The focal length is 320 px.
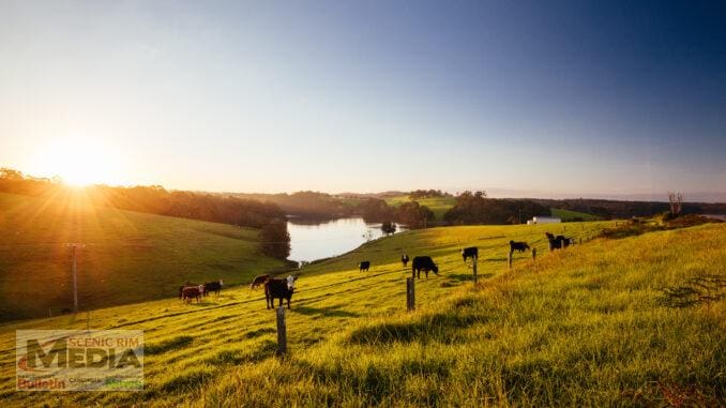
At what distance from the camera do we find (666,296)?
8.16 m

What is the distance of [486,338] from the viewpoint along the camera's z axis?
6.49 metres

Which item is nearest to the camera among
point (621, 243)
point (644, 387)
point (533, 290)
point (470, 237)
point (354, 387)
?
point (644, 387)

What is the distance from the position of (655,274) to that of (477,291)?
5.76 metres

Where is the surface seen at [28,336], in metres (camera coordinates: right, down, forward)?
(-27.09, 10.75, 25.91)

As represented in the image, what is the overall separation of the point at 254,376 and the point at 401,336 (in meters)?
3.35

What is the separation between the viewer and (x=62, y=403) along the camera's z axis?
31.3ft

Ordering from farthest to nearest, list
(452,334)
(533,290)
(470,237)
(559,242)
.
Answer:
1. (470,237)
2. (559,242)
3. (533,290)
4. (452,334)

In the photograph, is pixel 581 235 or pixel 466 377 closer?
pixel 466 377

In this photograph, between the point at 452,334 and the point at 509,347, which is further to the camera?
the point at 452,334

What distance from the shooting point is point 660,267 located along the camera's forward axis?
1170cm

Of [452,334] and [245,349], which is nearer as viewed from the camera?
[452,334]

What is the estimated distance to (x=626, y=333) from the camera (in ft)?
18.8

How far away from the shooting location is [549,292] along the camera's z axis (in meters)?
9.59

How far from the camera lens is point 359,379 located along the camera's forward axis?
5.29 metres

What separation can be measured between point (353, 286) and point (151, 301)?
31265mm

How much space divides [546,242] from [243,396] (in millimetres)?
42085

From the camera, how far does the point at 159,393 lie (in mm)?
7809

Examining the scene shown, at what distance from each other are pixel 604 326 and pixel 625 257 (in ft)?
36.9

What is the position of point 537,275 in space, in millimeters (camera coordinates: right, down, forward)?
(6972, 2875, 12820)

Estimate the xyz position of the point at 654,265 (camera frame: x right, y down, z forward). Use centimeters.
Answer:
(1111, 232, 1219)

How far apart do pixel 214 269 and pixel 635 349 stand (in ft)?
206

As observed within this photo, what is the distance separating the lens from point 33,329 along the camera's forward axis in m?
30.0
